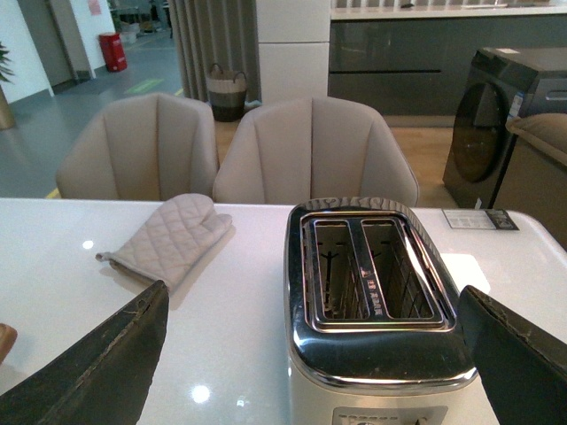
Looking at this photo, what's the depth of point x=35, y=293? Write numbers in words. Fifty-seven centimetres
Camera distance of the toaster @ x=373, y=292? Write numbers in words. Thirty-one centimetres
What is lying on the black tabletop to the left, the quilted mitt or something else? A quilted mitt, but the tabletop is white.
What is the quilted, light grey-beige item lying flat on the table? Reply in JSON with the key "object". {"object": "oven mitt"}
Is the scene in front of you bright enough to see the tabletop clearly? Yes, the scene is well lit and the tabletop is clearly visible.
